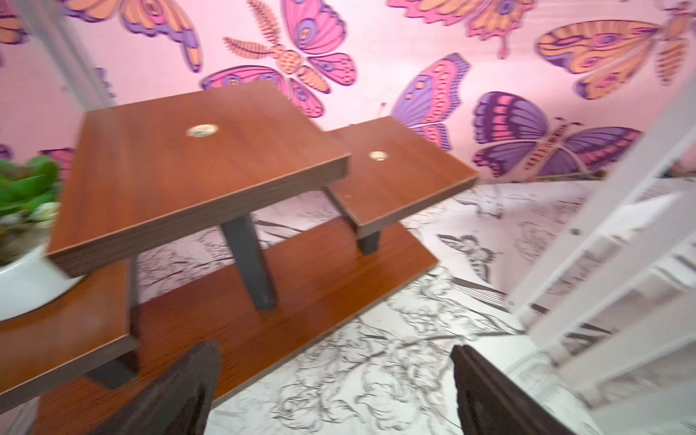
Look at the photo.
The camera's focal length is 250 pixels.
Q1. If I'm looking through this camera, how far away is the spot at (460, 208)?
A) 23 centimetres B) 47 centimetres
A1. B

Q2. Compare the spot at (306, 60) with the spot at (319, 222): which one is closer to the camera?
A) the spot at (319, 222) B) the spot at (306, 60)
A2. B

Q3. Not the pixel distance, the real one: how far is the spot at (59, 278) from the spot at (306, 60)?
A) 8 centimetres B) 17 centimetres C) 4 centimetres D) 35 centimetres
A3. D

Q4. What depth does the camera see the spot at (501, 64) at?
A) 40 centimetres B) 118 centimetres C) 69 centimetres
A4. A

Q5. Where along the depth axis is the spot at (59, 278), counting from the camera?
A) 54 centimetres B) 15 centimetres C) 103 centimetres D) 29 centimetres
A5. B

Q6. Tell me how far into the scene the spot at (243, 201) sits, measured from the camera.
A) 13 centimetres B) 6 centimetres
A6. A

